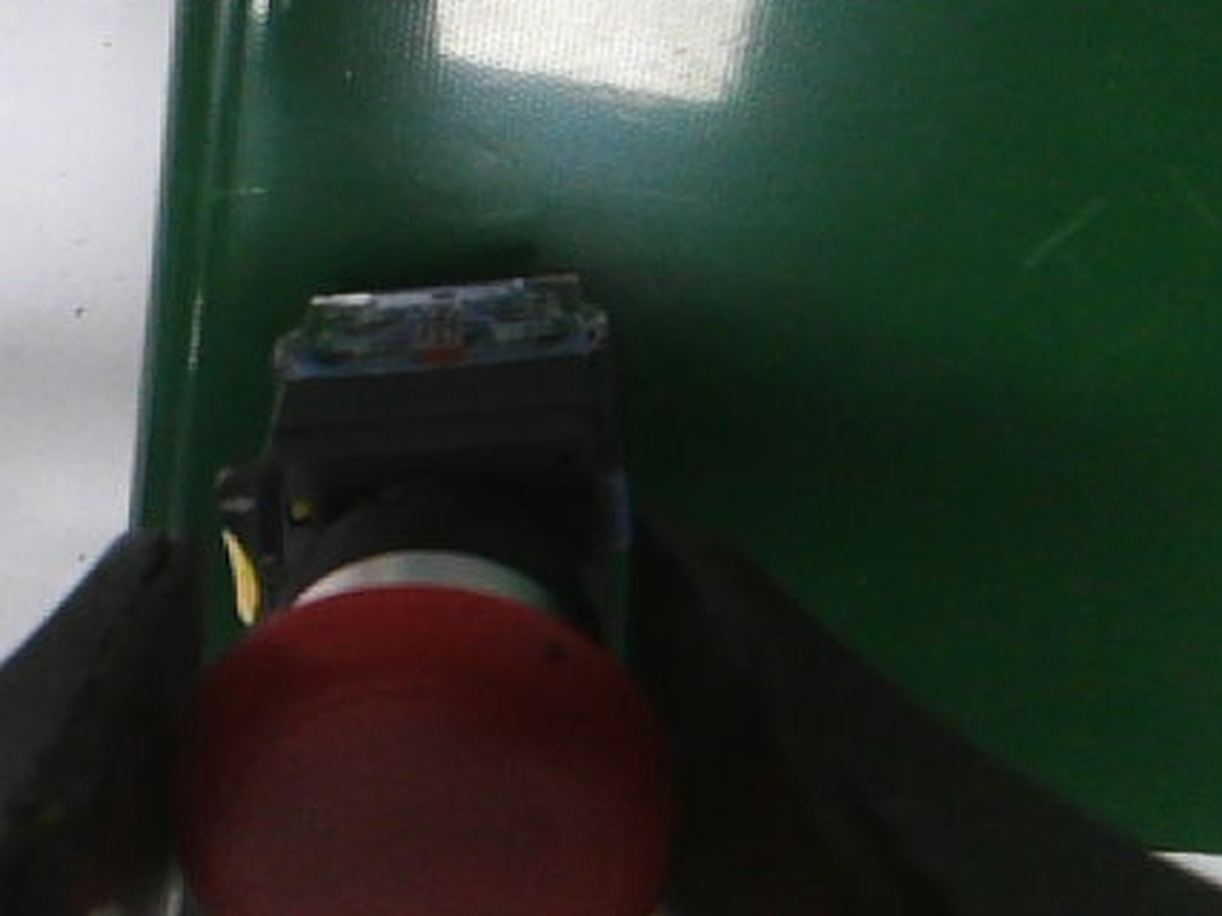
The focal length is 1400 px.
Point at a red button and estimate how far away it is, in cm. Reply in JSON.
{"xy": [424, 785], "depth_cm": 9.8}
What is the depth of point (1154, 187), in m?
0.178
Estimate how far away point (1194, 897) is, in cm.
6.8
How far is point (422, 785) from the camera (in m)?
0.098
